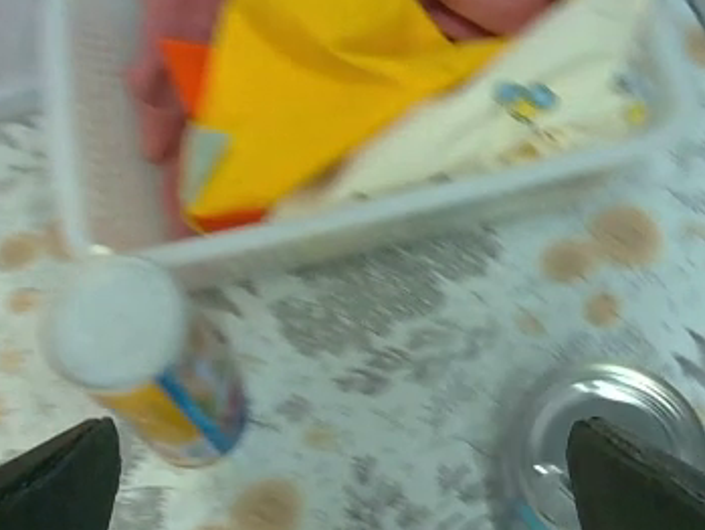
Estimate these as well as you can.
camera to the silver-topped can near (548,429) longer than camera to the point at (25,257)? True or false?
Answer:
False.
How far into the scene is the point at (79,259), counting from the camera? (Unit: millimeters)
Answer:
409 mm.
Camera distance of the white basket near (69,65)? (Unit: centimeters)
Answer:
48 cm.
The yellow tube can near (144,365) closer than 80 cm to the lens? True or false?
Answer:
True.
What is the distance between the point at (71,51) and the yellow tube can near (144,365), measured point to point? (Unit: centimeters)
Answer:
24 cm.
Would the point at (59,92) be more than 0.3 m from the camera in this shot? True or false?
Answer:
True.
